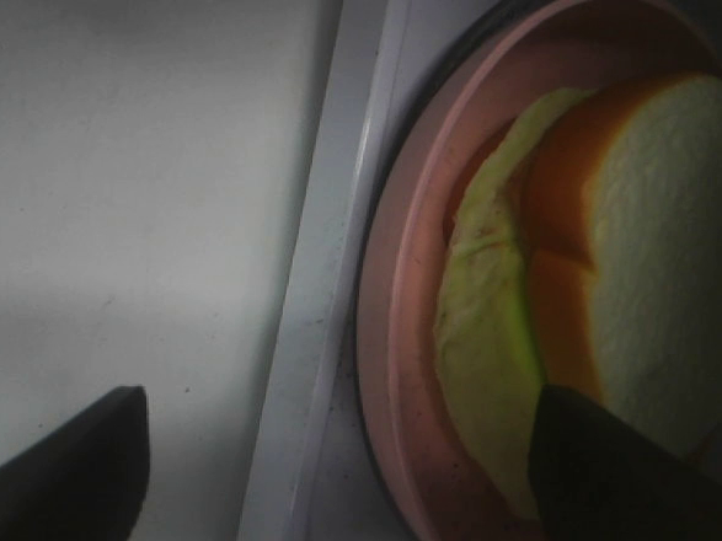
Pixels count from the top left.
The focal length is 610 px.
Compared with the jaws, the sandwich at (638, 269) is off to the right.
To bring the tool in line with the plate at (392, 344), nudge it right.
